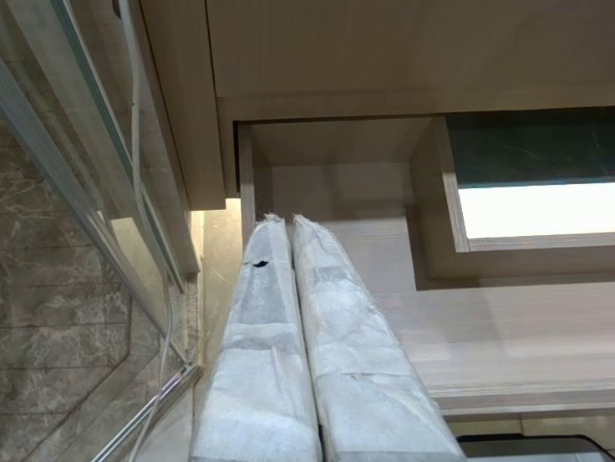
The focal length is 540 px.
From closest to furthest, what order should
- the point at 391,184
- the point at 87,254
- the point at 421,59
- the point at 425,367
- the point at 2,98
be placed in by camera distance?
the point at 2,98, the point at 421,59, the point at 425,367, the point at 391,184, the point at 87,254

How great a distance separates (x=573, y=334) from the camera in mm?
791

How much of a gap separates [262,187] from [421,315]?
298 millimetres

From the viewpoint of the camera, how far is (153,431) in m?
0.893

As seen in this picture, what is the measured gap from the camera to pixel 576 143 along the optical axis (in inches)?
37.69

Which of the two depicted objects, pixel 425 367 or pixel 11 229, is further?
pixel 11 229

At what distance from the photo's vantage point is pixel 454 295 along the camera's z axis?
79.3 cm

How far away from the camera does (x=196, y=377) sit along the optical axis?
3.066 ft

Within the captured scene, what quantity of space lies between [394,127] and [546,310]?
0.335 metres

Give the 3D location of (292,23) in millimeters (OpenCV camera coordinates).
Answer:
(-19, -194, 523)

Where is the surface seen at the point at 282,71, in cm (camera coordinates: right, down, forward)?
(-3.1, -16.7, 58.6)

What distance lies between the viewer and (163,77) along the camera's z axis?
566 mm

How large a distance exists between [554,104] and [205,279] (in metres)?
0.642

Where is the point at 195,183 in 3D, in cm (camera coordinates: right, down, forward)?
(-17.2, -6.8, 79.0)

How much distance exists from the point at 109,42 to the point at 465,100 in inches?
16.60

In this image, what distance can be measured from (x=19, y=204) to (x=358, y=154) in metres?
0.681

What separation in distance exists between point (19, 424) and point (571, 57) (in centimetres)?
95.8

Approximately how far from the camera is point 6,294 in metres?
0.942

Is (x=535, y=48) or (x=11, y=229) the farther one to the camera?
(x=11, y=229)

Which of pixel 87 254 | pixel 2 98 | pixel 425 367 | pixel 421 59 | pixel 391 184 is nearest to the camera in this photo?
pixel 2 98

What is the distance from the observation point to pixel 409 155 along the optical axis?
851 mm

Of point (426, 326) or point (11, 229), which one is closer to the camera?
point (426, 326)

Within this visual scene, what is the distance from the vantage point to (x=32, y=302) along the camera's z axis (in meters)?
0.941
